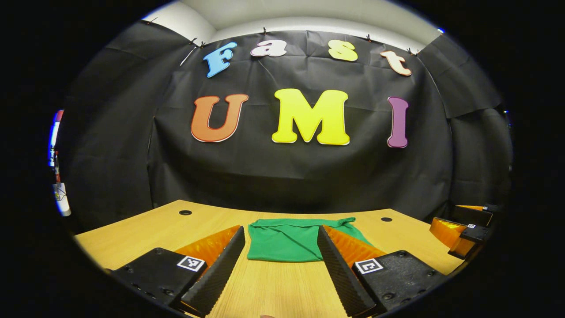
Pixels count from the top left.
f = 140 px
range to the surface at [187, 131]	62.3 cm
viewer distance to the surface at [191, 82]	62.2 cm
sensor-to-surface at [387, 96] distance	51.2 cm
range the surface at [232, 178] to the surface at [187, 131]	38.3 cm
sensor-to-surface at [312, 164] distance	59.4 cm
